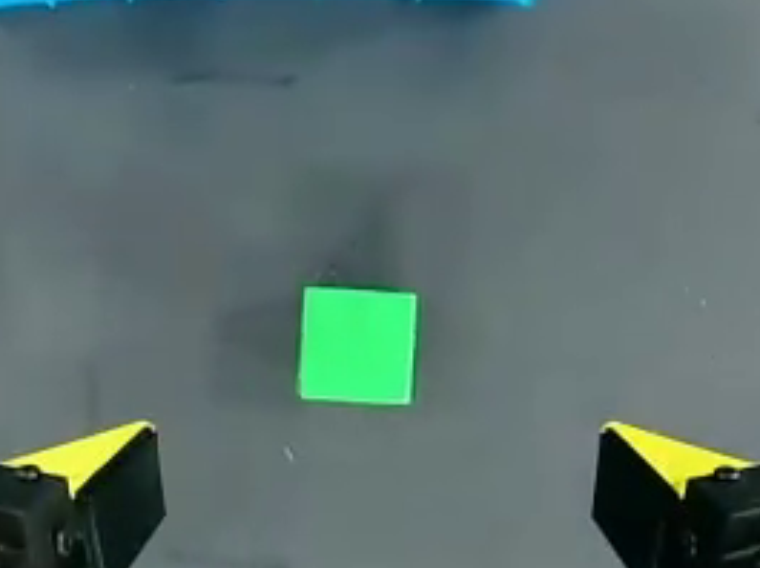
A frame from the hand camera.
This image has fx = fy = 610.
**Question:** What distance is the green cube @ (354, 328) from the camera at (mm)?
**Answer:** Its depth is about 150mm.

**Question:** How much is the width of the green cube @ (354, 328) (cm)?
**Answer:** I'd say 2.8cm.

